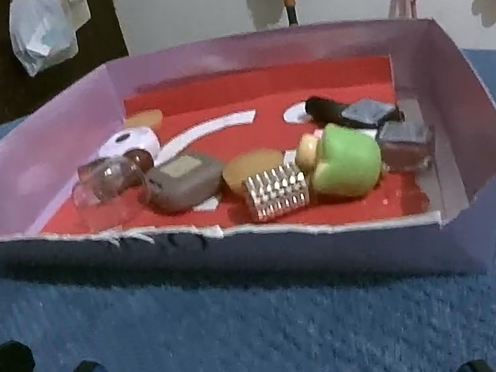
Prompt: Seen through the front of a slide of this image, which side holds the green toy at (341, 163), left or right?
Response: right

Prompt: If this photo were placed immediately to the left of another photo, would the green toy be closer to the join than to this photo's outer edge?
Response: yes

